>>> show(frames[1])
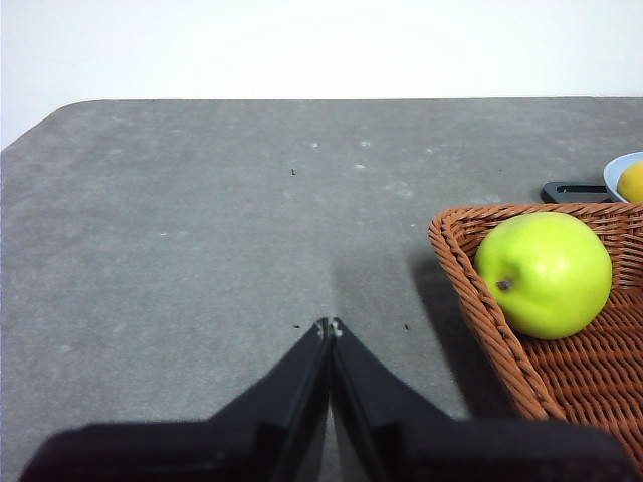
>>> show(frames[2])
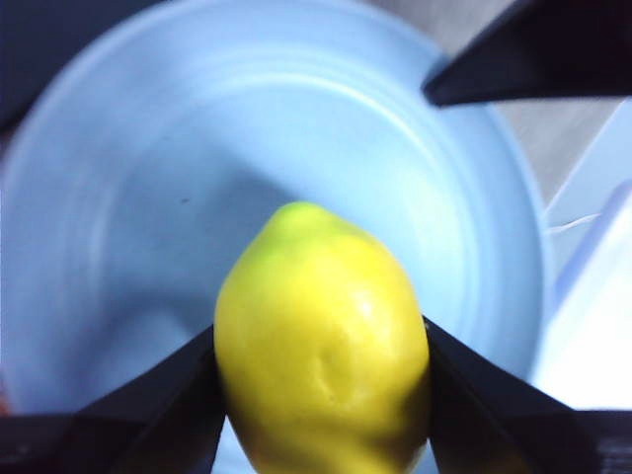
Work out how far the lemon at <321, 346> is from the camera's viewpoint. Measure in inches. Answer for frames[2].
approximately 3.7 inches

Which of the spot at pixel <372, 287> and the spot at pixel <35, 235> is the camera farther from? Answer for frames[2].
the spot at pixel <35, 235>

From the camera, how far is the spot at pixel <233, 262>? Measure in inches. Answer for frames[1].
approximately 14.4 inches

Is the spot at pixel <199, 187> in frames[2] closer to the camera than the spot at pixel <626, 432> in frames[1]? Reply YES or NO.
YES

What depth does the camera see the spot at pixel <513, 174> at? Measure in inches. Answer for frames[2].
approximately 8.4 inches

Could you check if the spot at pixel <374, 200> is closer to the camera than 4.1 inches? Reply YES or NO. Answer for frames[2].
NO

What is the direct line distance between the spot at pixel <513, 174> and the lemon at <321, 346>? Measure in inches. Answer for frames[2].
approximately 6.2 inches

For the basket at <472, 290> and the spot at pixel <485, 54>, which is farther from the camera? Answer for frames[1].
the spot at pixel <485, 54>

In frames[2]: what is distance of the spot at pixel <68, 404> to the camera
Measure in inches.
approximately 6.1 inches

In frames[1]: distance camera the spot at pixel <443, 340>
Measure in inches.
approximately 11.7 inches

